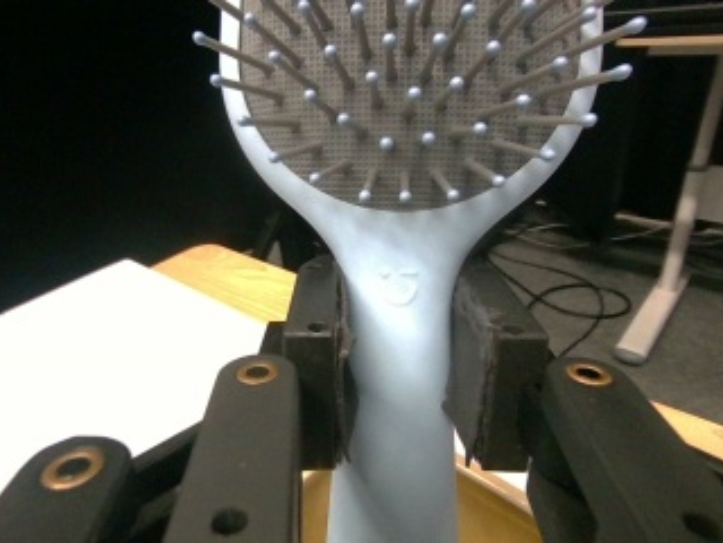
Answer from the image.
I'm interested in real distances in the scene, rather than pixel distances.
Q: Calculate the distance from the spot at pixel (x=645, y=270) to the spot at pixel (x=697, y=66). Tell me briefly.
A: Best guess: 24.2 in.
Q: Which of the two, the spot at pixel (x=645, y=270) or the spot at pixel (x=468, y=412), is further from the camera? Tell me briefly.
A: The spot at pixel (x=645, y=270) lies farther out.
Q: What's the camera's distance to the spot at pixel (x=721, y=374)? Tell me briefly.
A: Around 46.6 in.
Q: Please report the distance between the lens and the spot at pixel (x=523, y=57). Tell me briefly.
A: Close to 3.1 in.
Q: How far from the spot at pixel (x=398, y=256) is the spot at pixel (x=468, y=412)? Tell me briefly.
A: It comes to 1.1 in.
Q: I need the actual distance from the spot at pixel (x=721, y=374) to the spot at pixel (x=649, y=421), not the on-screen one. Tell me briefly.
A: I get 55.4 in.
Q: For this photo, is the spot at pixel (x=649, y=421) or the spot at pixel (x=398, y=256) closer to the camera? Tell me briefly.
A: The spot at pixel (x=649, y=421) is nearer the lens.
Q: Along the viewing direction, how far away is the spot at pixel (x=697, y=66)? Tell me briefly.
A: The depth is 56.8 in.
